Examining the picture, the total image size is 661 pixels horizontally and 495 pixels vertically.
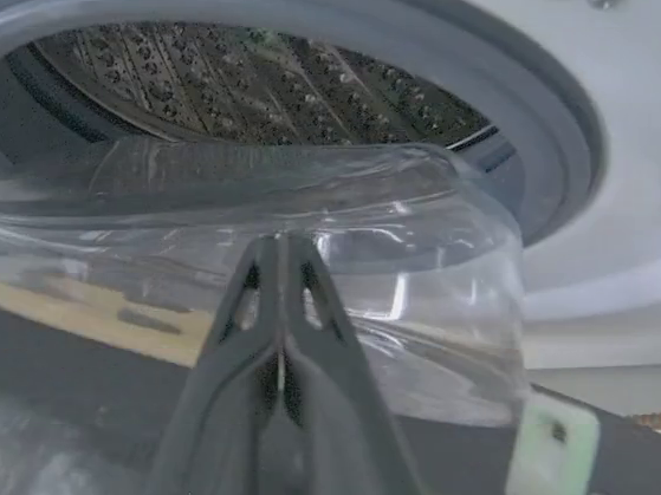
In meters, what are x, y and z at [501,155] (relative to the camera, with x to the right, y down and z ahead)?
(0.080, -0.044, 0.281)

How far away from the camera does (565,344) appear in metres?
0.483

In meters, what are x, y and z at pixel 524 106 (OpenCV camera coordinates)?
(0.070, -0.052, 0.218)

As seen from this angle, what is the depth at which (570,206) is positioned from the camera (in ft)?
0.975

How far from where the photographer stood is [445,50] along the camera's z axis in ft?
0.621

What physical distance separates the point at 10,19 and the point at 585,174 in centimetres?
23.8

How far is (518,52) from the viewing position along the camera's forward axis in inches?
7.53

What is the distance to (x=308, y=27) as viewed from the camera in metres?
0.180

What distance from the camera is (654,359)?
1.634ft

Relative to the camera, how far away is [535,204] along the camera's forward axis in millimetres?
294

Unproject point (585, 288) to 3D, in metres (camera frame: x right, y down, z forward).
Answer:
(0.166, 0.027, 0.400)

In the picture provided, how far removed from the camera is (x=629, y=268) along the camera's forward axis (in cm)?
36.2

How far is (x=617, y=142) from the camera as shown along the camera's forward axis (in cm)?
23.8
